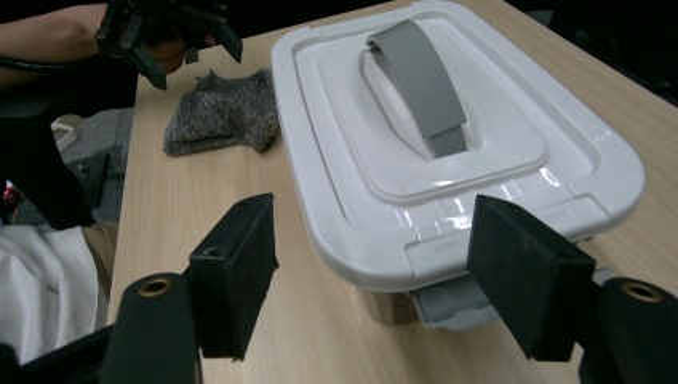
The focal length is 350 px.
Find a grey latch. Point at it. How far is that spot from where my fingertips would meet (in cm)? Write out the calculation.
Where the fingertips would meet: pixel (366, 212), depth ≈ 11.2 cm
Grey latch: pixel (405, 47), depth ≈ 18.9 cm
Forward = object depth - fingertip depth = 18.9 - 11.2 = 7.7 cm
Right of the fingertips ≈ 2.7 cm
Down from the fingertips ≈ -8.6 cm
Total distance = √(forward² + right² + down²) = √(7.7² + 2.7² + (-8.6)²) = 11.9 cm
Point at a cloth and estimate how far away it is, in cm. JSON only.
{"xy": [224, 116], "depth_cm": 39.9}
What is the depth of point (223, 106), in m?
0.396
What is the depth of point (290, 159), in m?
0.197
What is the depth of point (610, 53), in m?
1.419
